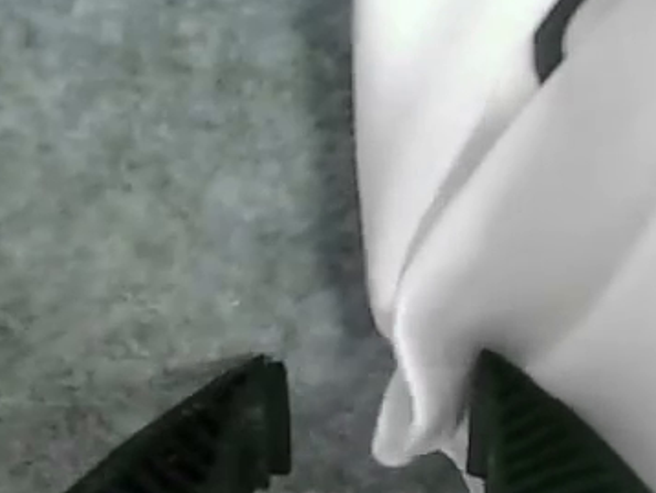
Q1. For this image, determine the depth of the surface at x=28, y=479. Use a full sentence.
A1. In this image, the depth of the surface at x=28, y=479 is roughly 135 millimeters.

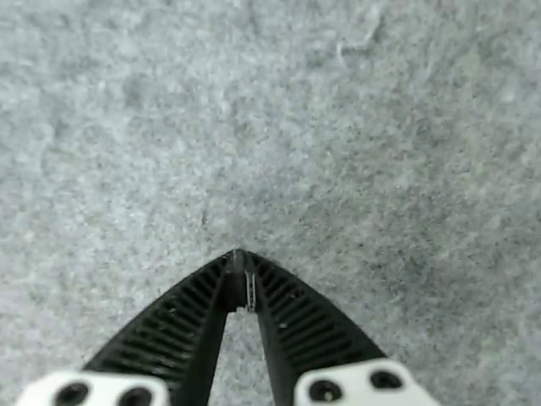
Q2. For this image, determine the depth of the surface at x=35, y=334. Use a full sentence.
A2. In this image, the depth of the surface at x=35, y=334 is roughly 127 millimeters.

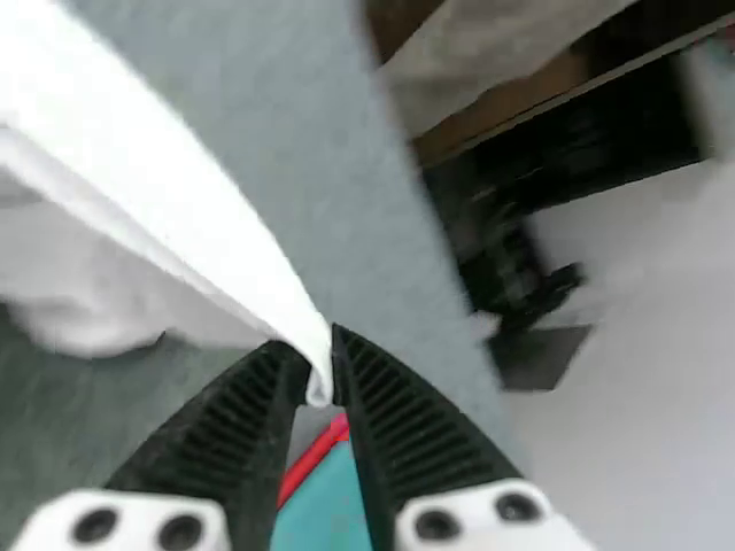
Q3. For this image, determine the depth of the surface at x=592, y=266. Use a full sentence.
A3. In this image, the depth of the surface at x=592, y=266 is roughly 1436 millimeters.

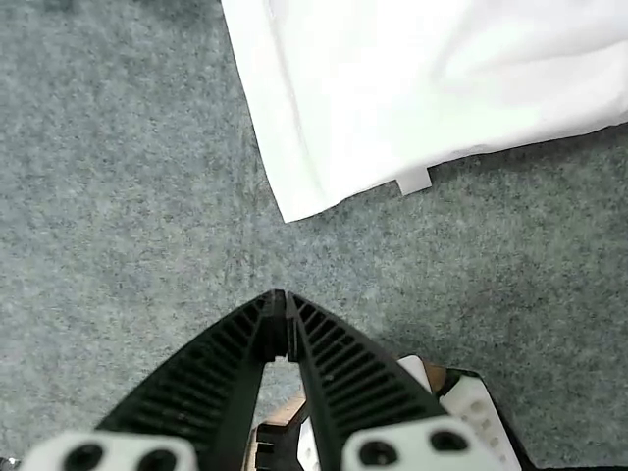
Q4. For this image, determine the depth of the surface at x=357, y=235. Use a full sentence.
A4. In this image, the depth of the surface at x=357, y=235 is roughly 212 millimeters.

